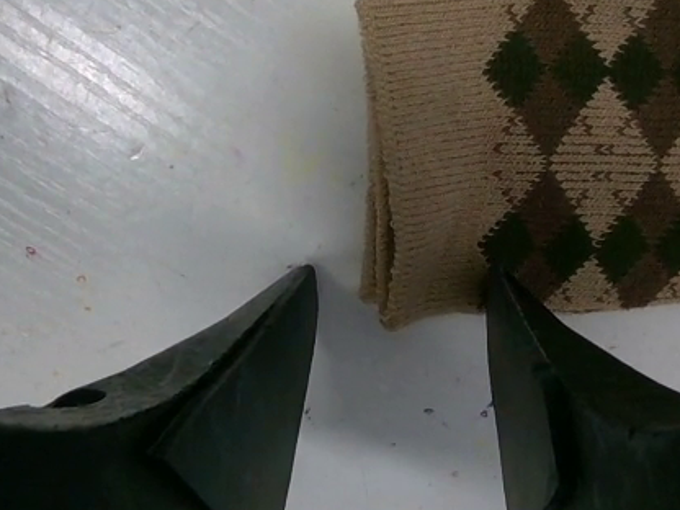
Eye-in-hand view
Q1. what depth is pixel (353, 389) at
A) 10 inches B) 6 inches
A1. B) 6 inches

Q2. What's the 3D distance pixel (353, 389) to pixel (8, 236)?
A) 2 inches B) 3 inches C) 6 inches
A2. B) 3 inches

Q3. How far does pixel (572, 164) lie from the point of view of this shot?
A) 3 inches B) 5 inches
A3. B) 5 inches

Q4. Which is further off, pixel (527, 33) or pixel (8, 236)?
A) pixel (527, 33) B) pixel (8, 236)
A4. B) pixel (8, 236)

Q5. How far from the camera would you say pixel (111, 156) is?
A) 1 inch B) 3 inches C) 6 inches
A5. C) 6 inches

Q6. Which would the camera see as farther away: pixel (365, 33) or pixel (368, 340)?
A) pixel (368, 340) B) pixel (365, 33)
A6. A) pixel (368, 340)

